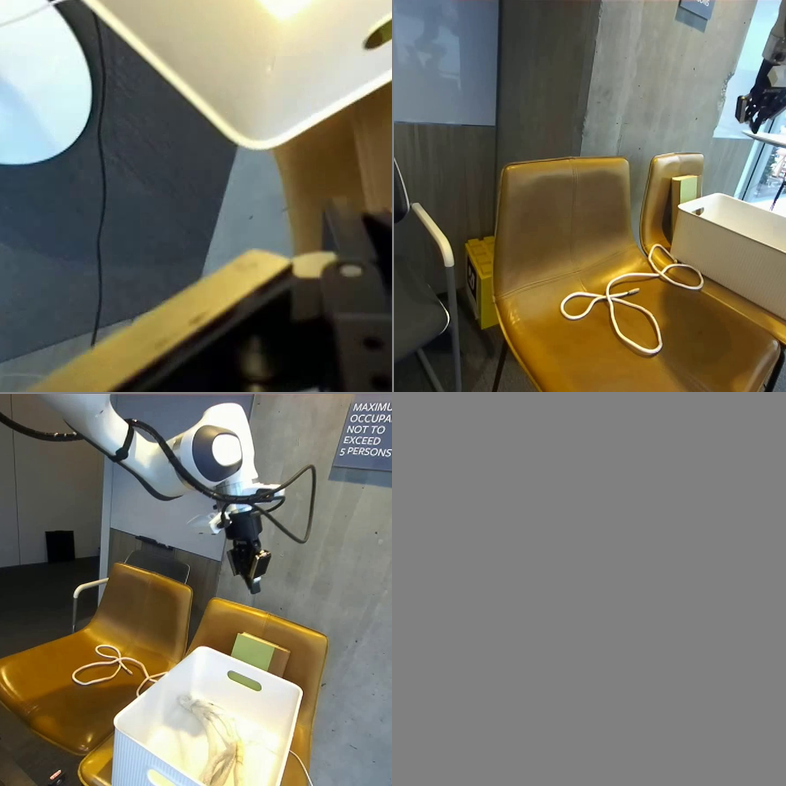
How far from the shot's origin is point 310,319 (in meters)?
0.120

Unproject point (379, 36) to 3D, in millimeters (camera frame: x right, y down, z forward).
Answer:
(124, -108, 432)

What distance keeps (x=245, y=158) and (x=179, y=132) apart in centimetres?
53.2

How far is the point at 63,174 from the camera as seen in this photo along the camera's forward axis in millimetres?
1698

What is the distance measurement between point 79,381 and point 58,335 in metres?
2.182

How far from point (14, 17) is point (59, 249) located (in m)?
0.722

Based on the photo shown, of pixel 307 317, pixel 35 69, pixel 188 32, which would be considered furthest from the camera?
pixel 35 69

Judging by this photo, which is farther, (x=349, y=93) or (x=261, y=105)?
(x=261, y=105)

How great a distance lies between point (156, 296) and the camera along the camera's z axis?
1930 millimetres

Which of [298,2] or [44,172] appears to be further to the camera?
[44,172]

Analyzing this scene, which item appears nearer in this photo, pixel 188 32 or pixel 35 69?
pixel 188 32

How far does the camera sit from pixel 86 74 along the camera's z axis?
4.803 ft

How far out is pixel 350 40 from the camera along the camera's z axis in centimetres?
44.7

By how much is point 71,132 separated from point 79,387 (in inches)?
60.27

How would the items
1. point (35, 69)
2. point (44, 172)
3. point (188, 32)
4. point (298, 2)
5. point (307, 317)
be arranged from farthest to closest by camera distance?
1. point (44, 172)
2. point (35, 69)
3. point (298, 2)
4. point (188, 32)
5. point (307, 317)

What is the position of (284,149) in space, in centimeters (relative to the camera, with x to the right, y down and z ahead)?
(7.8, -4.0, 56.3)

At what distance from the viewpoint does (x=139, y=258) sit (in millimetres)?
1837

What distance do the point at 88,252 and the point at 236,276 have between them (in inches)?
70.50

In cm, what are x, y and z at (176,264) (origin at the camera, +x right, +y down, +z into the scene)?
(-5.2, 18.8, 181.5)

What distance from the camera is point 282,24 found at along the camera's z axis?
0.537 m

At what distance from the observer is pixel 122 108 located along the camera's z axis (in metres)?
1.509

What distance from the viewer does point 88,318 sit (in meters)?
2.089

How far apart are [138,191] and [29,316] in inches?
29.37
